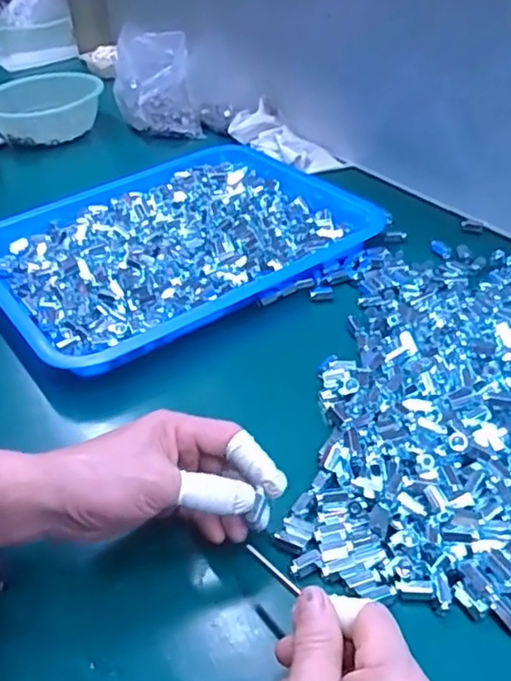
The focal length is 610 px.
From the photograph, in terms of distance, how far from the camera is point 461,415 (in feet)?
1.49

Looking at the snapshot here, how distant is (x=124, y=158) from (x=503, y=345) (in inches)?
25.97

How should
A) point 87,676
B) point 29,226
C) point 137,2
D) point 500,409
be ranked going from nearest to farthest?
point 87,676
point 500,409
point 29,226
point 137,2

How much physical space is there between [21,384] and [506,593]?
739 mm

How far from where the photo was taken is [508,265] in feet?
2.02

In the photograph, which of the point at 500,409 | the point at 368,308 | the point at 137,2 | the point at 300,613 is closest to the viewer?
the point at 300,613

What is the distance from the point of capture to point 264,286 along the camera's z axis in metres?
0.58

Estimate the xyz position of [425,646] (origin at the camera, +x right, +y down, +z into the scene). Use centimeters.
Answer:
(9.7, 17.6, 34.4)

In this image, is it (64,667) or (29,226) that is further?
(29,226)

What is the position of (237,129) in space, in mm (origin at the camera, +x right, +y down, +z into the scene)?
(-28, -297, 904)

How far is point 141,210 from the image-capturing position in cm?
70.8

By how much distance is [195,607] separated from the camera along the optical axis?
0.37m

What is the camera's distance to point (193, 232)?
2.188 feet

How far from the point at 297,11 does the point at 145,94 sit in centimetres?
23.3

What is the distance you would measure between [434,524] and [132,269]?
1.198ft

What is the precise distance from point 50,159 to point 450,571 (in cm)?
82.8

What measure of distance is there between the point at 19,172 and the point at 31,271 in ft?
1.21

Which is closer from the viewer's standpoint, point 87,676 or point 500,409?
point 87,676

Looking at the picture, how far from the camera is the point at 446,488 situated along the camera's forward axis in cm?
40.4

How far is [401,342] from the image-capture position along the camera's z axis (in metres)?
0.52

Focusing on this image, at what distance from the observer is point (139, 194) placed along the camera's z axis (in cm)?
73.0

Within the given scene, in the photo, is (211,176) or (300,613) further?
(211,176)

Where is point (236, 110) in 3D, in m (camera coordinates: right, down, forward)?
(-0.031, -0.336, 0.940)
